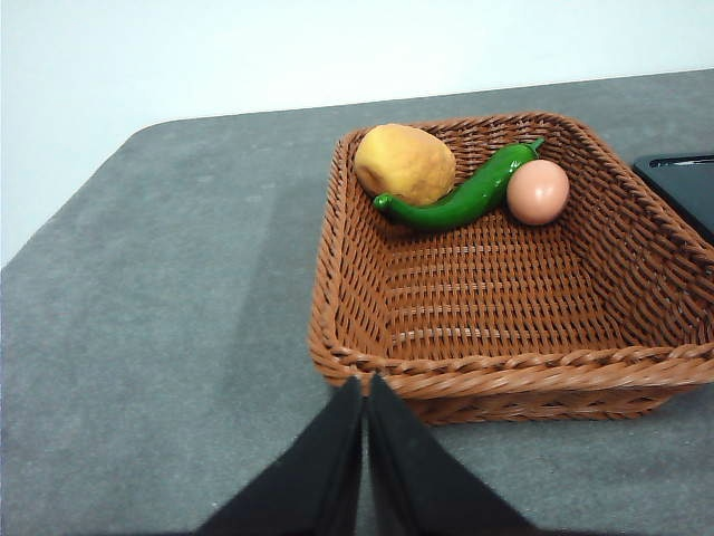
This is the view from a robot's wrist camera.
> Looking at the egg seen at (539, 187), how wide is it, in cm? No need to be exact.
~4 cm
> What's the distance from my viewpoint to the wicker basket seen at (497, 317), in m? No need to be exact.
~0.30 m
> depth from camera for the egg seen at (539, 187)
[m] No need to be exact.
~0.35 m
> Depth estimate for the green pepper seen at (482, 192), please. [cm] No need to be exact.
~38 cm
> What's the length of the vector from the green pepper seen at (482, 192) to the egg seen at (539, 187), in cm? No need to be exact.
~4 cm
